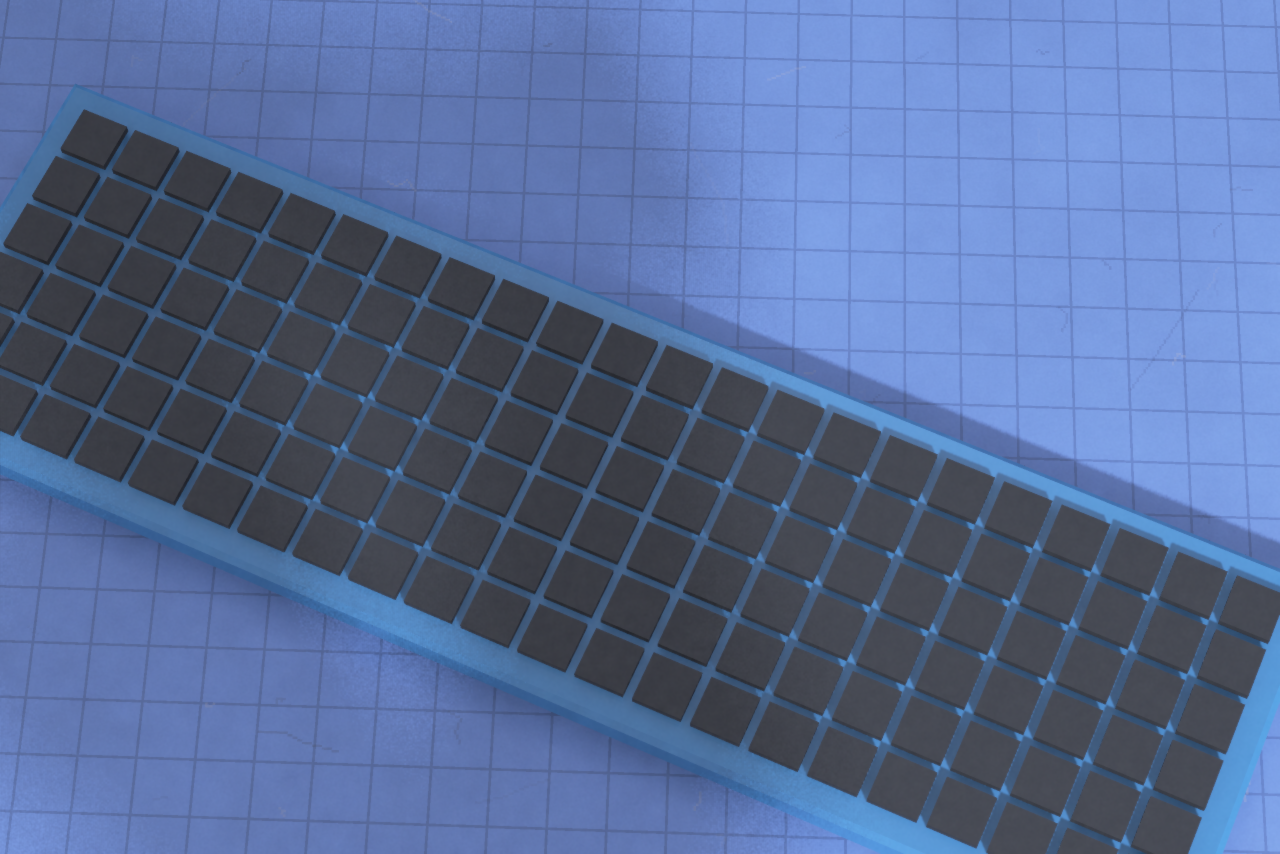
Input: How far is the keyboard at pixel (617, 511) from me, looking through this camera? (in inches) Round it.
Output: 35 inches
Input: The keyboard at pixel (617, 511) and pixel (819, 115): distance? (in inches) Round it.
Output: 6 inches
Input: What's the z-distance of pixel (1063, 181) from the camera? (in inches) Round it.
Output: 37 inches
Input: How far from pixel (802, 683) is pixel (308, 445)? (in inches) Round it.
Output: 7 inches
Input: How far is pixel (308, 445) from me, looking through this camera? (in inches) Round it.
Output: 35 inches
Input: How far off is pixel (802, 683) from whoever took this picture? (in inches) Round it.
Output: 34 inches
Input: What's the as-the-crow-flies distance from pixel (1063, 181) to pixel (669, 610)? (in inches) Round it.
Output: 8 inches
Input: What depth does the camera see pixel (819, 115) at? (in inches) Round it.
Output: 38 inches
